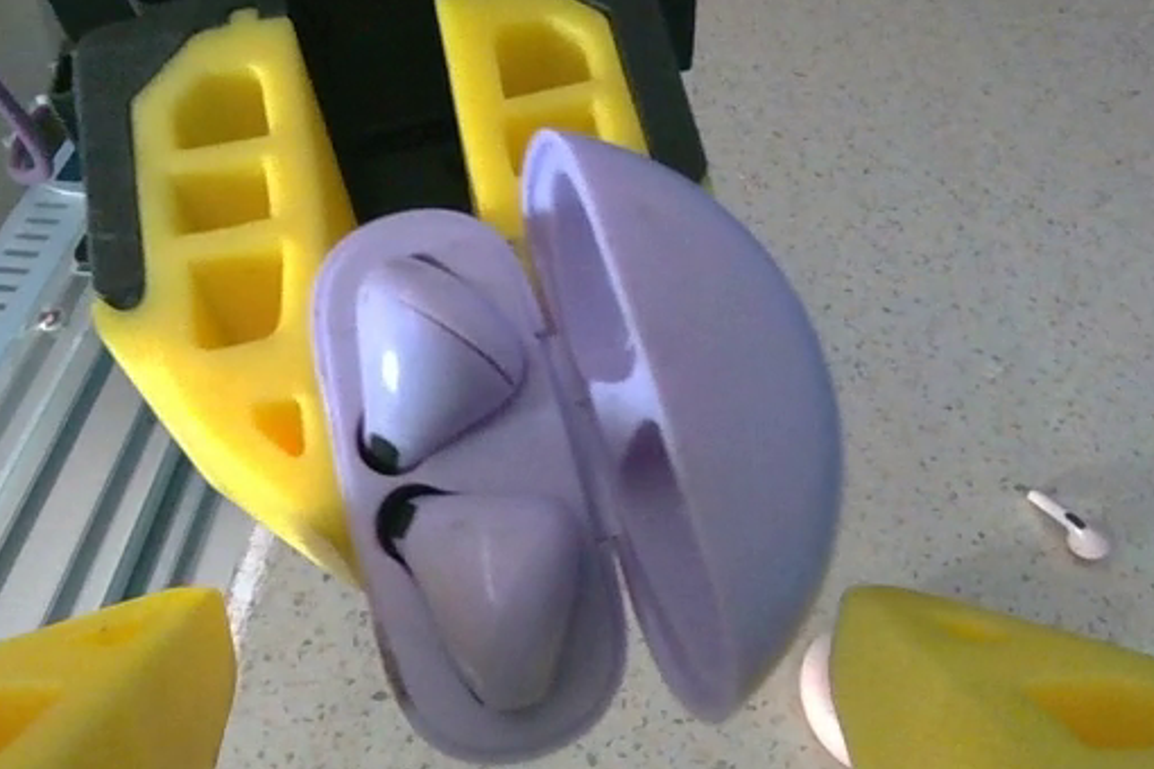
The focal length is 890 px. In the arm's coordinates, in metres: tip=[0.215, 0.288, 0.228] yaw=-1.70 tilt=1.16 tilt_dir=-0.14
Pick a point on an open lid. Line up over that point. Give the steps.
Open lid: at (704, 430)
Spot straight below the gripper: (530, 632)
Gap right in the image ~ 0.011 m
Gap up in the image ~ -0.001 m
Image right, in the arm's axes = (cos(yaw), sin(yaw)) = (cos(-1.70), sin(-1.70)) = (-0.129, -0.992)
Image up, in the arm's axes = (-sin(yaw), cos(yaw)) = (0.992, -0.129)
Move = gap right * image right + gap up * image up = 0.011 * (-0.129, -0.992) + (-0.001) * (0.992, -0.129) = (-0.002, -0.011) m
New position = tip + move = (0.215, 0.288) + (-0.002, -0.011) = (0.213, 0.277) m
Length of the move = sqrt((-0.002)**2 + (-0.011)**2) = 0.011 m
Lined up to begin with (within 0.02 m)? 0.011 < 0.02, so yes
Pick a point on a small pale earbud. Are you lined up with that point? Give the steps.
Small pale earbud: at (1071, 528)
Spot straight below the gripper: (530, 632)
Gap right in the image ~ 0.207 m
Gap up in the image ~ 0.113 m
Image right, in the arm's axes = (cos(yaw), sin(yaw)) = (cos(-1.70), sin(-1.70)) = (-0.129, -0.992)
Image up, in the arm's axes = (-sin(yaw), cos(yaw)) = (0.992, -0.129)
Move = gap right * image right + gap up * image up = 0.207 * (-0.129, -0.992) + 0.113 * (0.992, -0.129) = (0.085, -0.220) m
New position = tip + move = (0.215, 0.288) + (0.085, -0.220) = (0.300, 0.068) m
Length of the move = sqrt(0.085**2 + (-0.220)**2) = 0.236 m
Lined up (within 0.02 m)? 0.236 >= 0.02, so no
